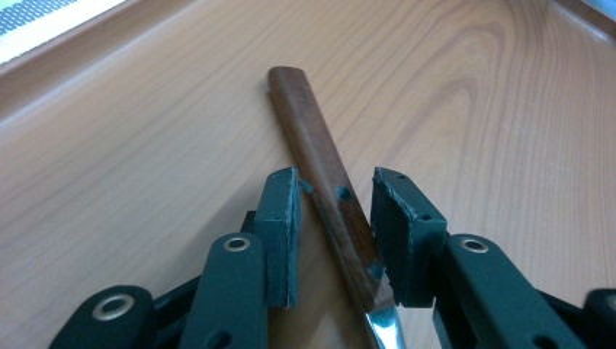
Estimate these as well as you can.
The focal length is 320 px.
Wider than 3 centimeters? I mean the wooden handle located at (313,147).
No.

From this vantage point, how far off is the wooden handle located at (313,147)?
102 millimeters.

